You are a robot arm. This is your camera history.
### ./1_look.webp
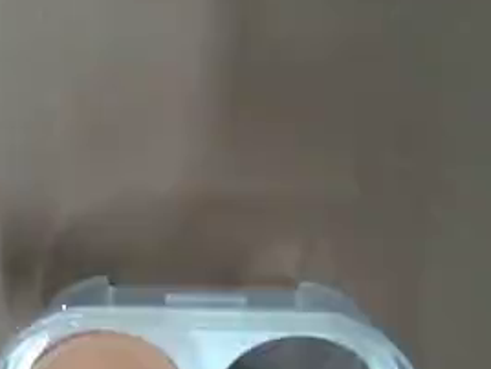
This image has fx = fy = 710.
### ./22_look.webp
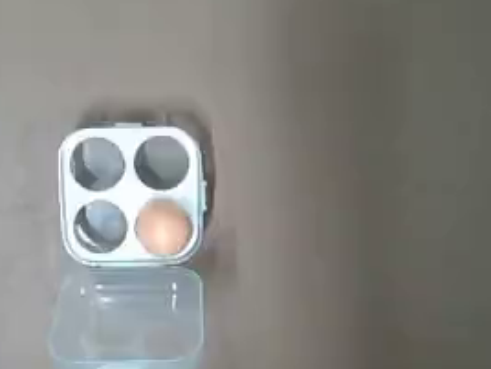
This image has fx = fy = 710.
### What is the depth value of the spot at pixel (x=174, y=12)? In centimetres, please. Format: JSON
{"value_cm": 53.0}

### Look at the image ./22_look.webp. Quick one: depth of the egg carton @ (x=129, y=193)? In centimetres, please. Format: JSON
{"value_cm": 52.1}

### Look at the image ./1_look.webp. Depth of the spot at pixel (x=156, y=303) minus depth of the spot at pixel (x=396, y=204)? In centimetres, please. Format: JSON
{"value_cm": -2.7}

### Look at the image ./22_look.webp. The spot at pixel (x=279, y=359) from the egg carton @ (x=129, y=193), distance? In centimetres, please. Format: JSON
{"value_cm": 18.5}

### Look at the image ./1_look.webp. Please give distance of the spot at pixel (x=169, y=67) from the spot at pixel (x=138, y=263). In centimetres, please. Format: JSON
{"value_cm": 5.3}

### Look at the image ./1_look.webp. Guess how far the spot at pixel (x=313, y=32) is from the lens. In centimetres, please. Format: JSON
{"value_cm": 18.9}

